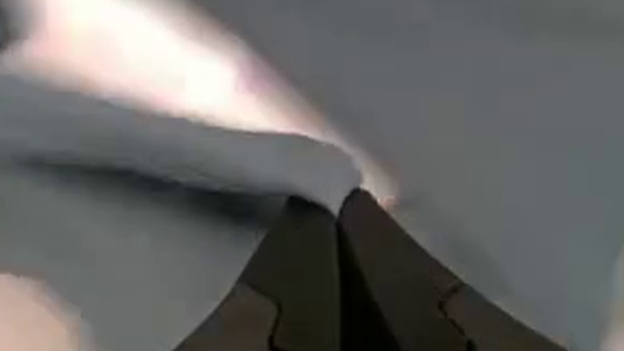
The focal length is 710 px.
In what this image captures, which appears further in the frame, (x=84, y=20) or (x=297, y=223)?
(x=84, y=20)

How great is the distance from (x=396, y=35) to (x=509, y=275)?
148 millimetres

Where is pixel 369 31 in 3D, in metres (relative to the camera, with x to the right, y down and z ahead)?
(0.031, -0.079, 0.384)

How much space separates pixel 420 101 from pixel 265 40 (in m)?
0.094

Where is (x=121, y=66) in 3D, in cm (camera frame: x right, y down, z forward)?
(-9.6, -5.5, 34.4)

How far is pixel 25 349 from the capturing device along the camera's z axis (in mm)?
332

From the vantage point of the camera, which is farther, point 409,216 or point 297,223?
point 409,216

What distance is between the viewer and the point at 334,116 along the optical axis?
1.243 feet

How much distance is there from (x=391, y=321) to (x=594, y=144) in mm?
391

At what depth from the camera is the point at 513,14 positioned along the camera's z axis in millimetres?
408

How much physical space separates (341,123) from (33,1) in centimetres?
16.9

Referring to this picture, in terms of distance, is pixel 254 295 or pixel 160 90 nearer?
pixel 254 295

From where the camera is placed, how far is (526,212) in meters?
0.416

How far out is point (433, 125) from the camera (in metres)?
0.398

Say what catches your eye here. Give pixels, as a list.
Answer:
- teal cloth (103,179)

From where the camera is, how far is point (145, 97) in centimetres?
34.8

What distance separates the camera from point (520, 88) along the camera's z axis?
0.413 m

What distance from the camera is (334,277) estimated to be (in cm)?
7.6
